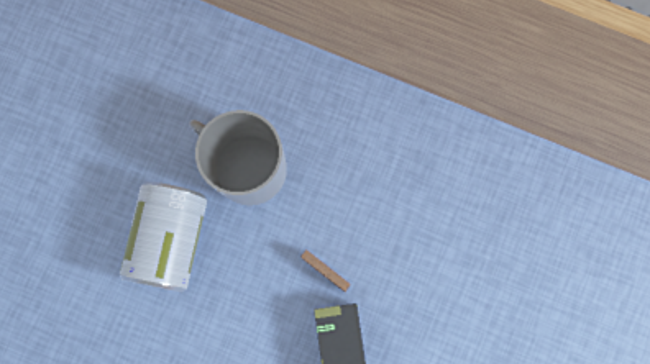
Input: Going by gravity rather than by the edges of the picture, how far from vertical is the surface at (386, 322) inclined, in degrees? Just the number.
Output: 90
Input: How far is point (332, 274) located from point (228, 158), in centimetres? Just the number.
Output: 18.6
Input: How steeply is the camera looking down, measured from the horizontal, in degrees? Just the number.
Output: 80
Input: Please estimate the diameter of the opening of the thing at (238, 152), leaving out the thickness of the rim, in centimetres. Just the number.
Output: 8.5
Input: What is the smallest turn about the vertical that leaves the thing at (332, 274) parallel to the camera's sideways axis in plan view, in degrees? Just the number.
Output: 38
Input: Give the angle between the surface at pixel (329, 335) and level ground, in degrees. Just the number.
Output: 0
